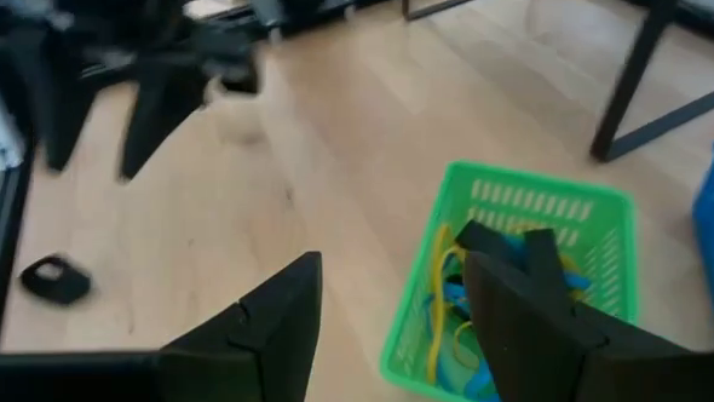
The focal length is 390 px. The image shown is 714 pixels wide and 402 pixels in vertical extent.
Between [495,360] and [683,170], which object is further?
[683,170]

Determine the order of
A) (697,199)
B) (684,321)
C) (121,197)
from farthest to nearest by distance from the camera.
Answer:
(121,197), (697,199), (684,321)

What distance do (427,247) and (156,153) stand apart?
0.30 metres

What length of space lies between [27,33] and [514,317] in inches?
11.84

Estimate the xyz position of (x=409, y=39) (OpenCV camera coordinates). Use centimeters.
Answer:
(6.5, -19.9, 48.4)

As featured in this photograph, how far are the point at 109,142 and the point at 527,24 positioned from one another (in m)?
0.50

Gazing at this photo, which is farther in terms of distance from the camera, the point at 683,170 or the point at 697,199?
the point at 683,170

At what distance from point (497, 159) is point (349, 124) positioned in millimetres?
146

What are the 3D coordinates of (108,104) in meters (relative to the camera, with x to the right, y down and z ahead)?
(-0.293, -0.113, 0.463)

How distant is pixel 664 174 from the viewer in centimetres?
31.0

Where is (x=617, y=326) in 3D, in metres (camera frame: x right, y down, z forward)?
(0.045, 0.022, 0.067)

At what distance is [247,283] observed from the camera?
0.29 metres

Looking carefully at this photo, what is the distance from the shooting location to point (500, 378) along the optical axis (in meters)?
0.09

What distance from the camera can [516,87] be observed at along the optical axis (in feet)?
1.32

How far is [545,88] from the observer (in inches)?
15.54

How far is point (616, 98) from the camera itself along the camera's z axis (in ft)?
0.93

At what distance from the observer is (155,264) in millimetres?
309

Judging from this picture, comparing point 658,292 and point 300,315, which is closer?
point 300,315

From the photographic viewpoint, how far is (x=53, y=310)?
293 millimetres

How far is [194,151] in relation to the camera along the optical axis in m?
0.39

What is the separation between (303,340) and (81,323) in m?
0.28

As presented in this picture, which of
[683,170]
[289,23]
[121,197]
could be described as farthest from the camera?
[289,23]

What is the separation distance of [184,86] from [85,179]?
0.20 metres
